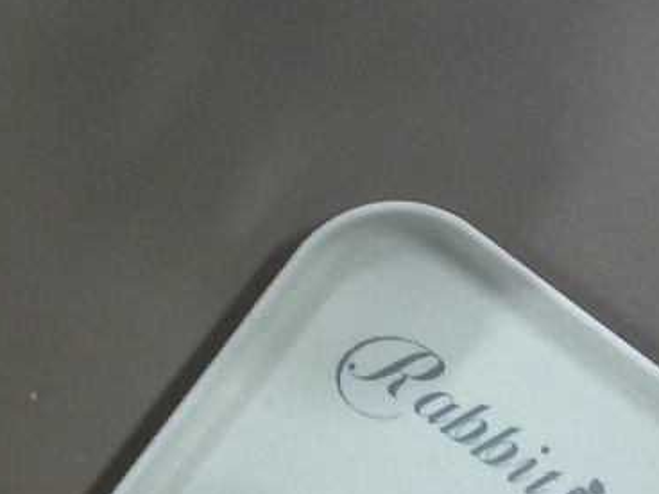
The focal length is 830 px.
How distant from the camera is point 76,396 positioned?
0.25m

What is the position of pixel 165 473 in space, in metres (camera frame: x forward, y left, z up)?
(0.241, 0.047, -0.065)

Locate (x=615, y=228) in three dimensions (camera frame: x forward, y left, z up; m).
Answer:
(0.244, -0.085, 0.006)

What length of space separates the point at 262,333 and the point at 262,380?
0.050 ft

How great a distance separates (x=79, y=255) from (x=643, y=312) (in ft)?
0.55

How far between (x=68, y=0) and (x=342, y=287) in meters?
0.11

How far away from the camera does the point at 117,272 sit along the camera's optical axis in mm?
246

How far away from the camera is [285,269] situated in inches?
9.11

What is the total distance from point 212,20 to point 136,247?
0.226 feet

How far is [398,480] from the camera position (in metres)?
0.24

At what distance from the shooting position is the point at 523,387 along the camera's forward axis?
0.797ft

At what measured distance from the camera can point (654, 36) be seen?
244 millimetres

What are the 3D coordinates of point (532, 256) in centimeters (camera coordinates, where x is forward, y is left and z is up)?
(24.5, -6.0, -0.3)

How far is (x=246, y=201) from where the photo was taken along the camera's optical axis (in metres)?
0.24

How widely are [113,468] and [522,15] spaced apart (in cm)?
17.9

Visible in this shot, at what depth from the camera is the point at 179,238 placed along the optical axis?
0.24 m

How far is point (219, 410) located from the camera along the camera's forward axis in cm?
24.2

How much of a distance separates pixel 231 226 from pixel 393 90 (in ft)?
0.20
